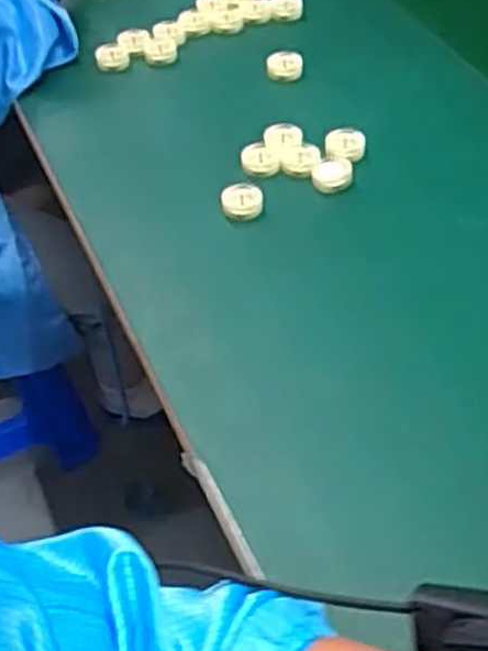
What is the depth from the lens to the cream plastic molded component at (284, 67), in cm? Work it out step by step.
Edges: (265, 67), (303, 67)
Physical size parallel to the image plane ≈ 3.5 cm
Size in pixels = 303 − 265 = 38 px
Focal length ≈ 860 px
Distance from the camera = focal length × physical size ÷ size in pixels = 860 × 3.5 ÷ 38 = 79.2 cm
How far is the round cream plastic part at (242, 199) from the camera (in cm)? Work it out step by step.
Edges: (220, 201), (264, 201)
Physical size parallel to the image plane ≈ 3.4 cm
Size in pixels = 264 − 220 = 44 px
Distance from the camera = focal length × physical size ÷ size in pixels = 860 × 3.4 ÷ 44 = 66.5 cm
